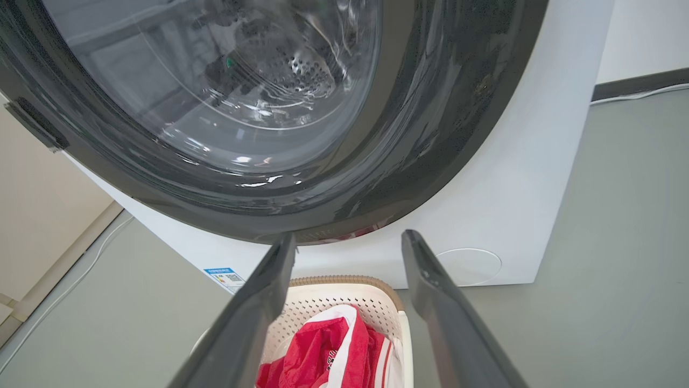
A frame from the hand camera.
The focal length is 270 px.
How far into the scene is the spot at pixel x=149, y=262, counting from the camera? [inches]
Maybe 31.1 inches.
Measured from the camera, is the spot at pixel x=633, y=359 farther than the spot at pixel x=59, y=119?
yes
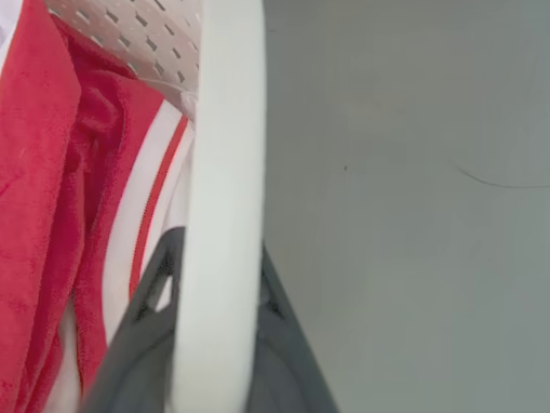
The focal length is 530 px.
How far into the scene is the spot at pixel x=329, y=83, counting from the camera? [inches]
Maybe 9.6 inches.
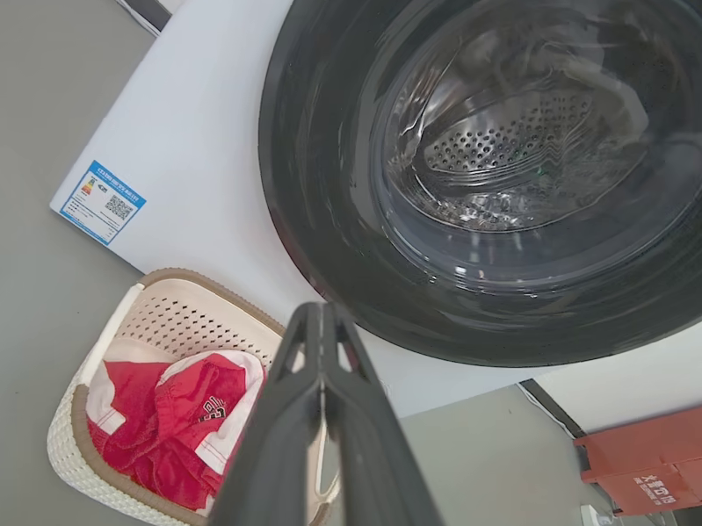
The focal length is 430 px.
How far into the scene is the spot at pixel x=168, y=315, counting from the camera? [inches]
Maybe 19.7 inches.
